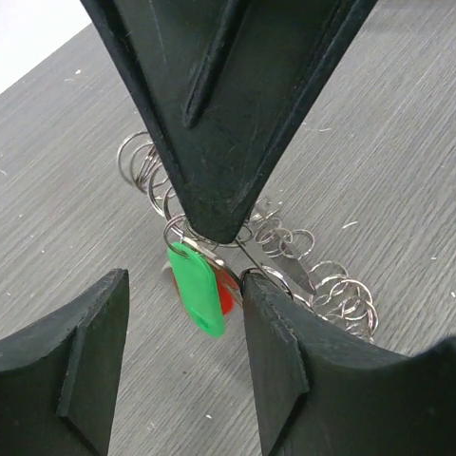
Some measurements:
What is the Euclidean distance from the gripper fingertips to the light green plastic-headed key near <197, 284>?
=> 1.5 centimeters
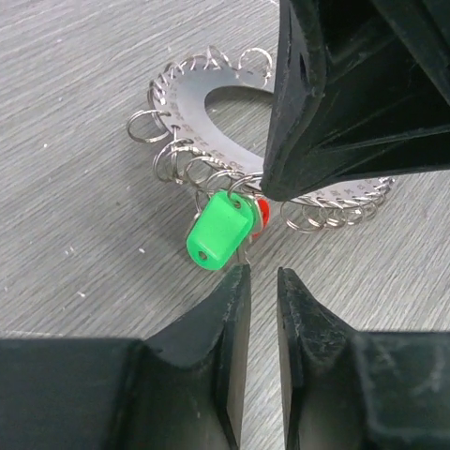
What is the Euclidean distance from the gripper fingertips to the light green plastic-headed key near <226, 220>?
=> 3.8 centimeters
